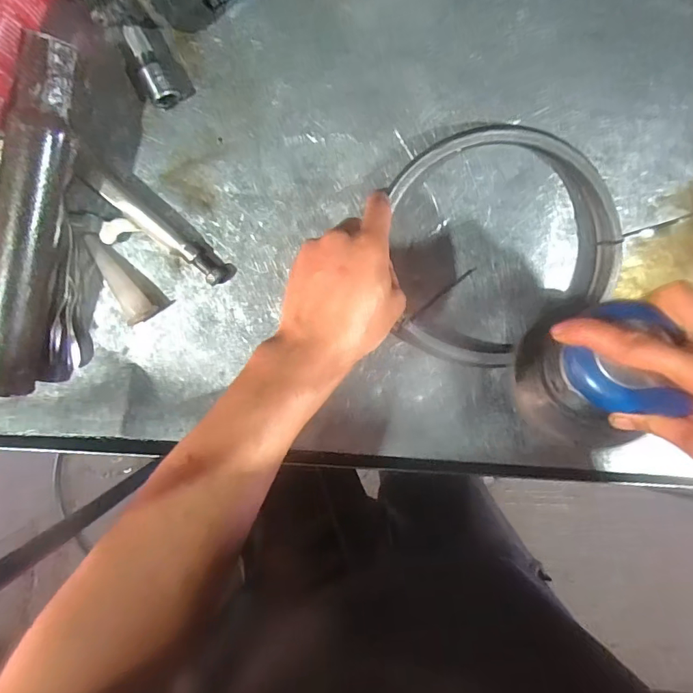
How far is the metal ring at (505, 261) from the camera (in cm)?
40.1
